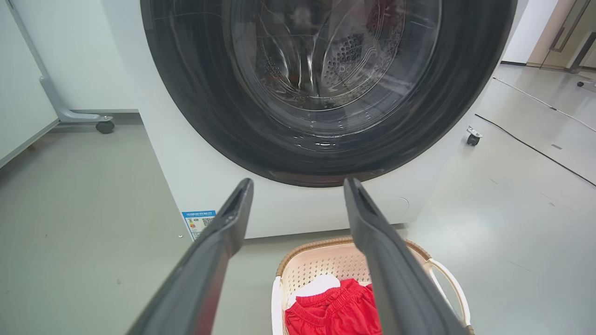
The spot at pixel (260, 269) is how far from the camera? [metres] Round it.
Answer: Around 0.54 metres
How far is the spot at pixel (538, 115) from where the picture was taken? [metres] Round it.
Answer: Around 1.35 metres
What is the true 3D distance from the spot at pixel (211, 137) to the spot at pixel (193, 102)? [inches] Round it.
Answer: Around 2 inches
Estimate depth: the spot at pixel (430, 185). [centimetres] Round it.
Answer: Around 50 centimetres
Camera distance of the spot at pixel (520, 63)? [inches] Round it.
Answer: Around 90 inches
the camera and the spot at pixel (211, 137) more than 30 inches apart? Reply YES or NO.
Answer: NO
